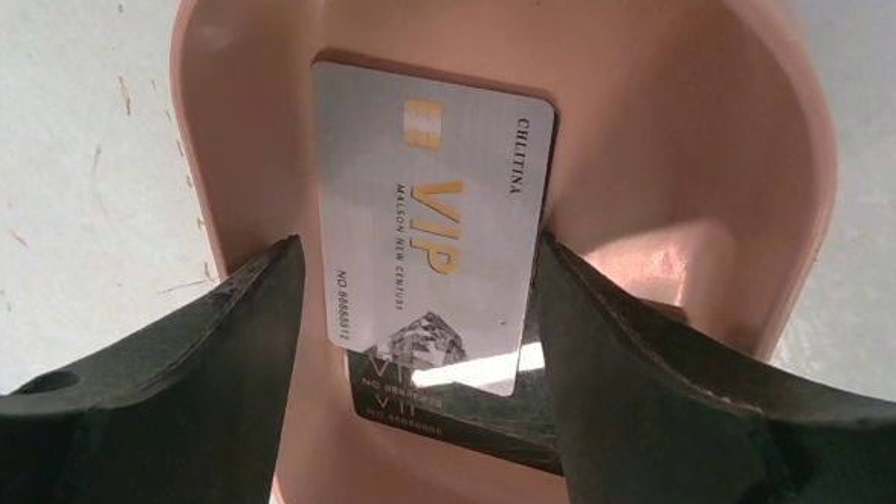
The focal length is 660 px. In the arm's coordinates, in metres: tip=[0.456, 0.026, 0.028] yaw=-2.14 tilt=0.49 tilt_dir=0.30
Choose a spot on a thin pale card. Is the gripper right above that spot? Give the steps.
Thin pale card: pixel (431, 147)
Where the gripper would land: (431, 233)
Gap right in the picture ≈ -0.001 m
Gap up in the picture ≈ 0.023 m
Picture right, in the arm's axes = (cos(yaw), sin(yaw)) = (cos(-2.14), sin(-2.14)) = (-0.539, -0.842)
Picture up, in the arm's axes = (-sin(yaw), cos(yaw)) = (0.842, -0.539)
Move = gap right × picture right + gap up × picture up = -0.001 × (-0.539, -0.842) + 0.023 × (0.842, -0.539) = (0.020, -0.012) m
Target = tip + move = (0.456, 0.026) + (0.020, -0.012) = (0.476, 0.014) m
Distance to move = √(0.020² + (-0.012)²) = 0.023 m
Lined up (within 0.02 m)? 0.023 ≥ 0.02, so no
